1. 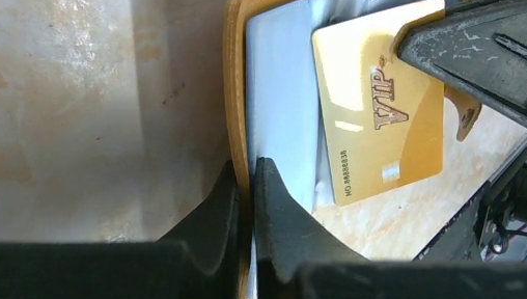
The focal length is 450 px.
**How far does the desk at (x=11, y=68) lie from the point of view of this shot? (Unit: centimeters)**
It's 9.3 cm away.

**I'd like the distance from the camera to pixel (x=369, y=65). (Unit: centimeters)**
I'd estimate 16.8 cm.

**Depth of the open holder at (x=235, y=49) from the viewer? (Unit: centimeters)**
Maybe 12.8 cm.

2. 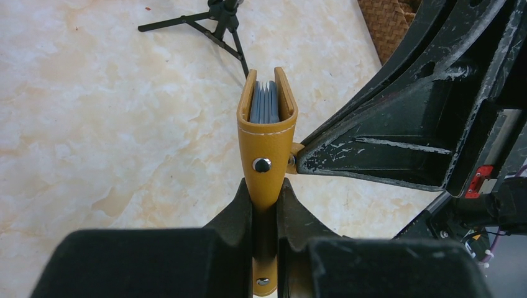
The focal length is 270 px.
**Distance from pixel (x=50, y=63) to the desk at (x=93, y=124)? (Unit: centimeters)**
8.9 cm or so.

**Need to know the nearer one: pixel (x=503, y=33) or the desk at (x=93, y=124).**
Should be pixel (x=503, y=33).

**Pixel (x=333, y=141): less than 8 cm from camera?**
no

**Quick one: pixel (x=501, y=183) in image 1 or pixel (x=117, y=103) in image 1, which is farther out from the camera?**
Pixel (x=501, y=183) in image 1 is farther.

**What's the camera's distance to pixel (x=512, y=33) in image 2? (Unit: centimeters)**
Pixel (x=512, y=33) in image 2 sits about 10.7 cm away.

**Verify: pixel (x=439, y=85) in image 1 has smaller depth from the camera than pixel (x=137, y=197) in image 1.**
no

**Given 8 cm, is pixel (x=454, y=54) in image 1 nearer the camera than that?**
no

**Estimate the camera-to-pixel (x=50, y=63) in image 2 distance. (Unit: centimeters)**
The camera is 31.5 cm from pixel (x=50, y=63) in image 2.

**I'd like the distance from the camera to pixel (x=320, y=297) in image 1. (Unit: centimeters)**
Looks like 3.4 cm.

